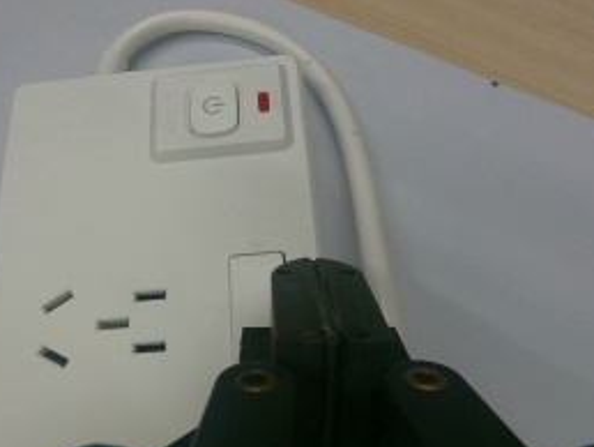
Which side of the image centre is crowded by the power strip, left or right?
Left.
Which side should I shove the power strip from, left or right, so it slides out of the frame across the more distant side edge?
Left.
